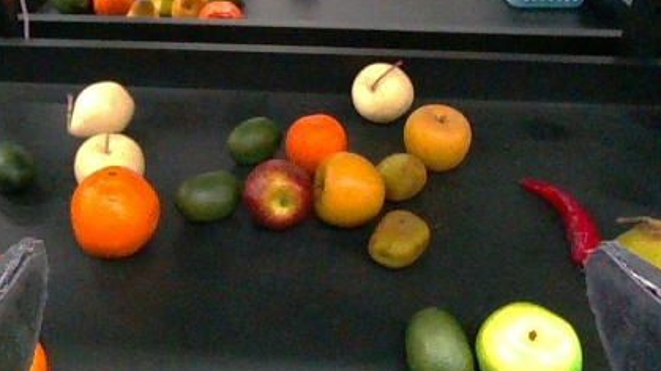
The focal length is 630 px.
- Set the gripper width for the glossy red apple near column 276, row 187: how wide is it, in millimetres?
- The glossy red apple near column 276, row 187: about 85 mm.
- So which is further, the glossy red apple near column 276, row 187 or the tray near column 254, row 343?
- That would be the glossy red apple.
- Now find how far the glossy red apple near column 276, row 187 is from the tray near column 254, row 343. In millimetres, please.
- Around 186 mm, point to point.
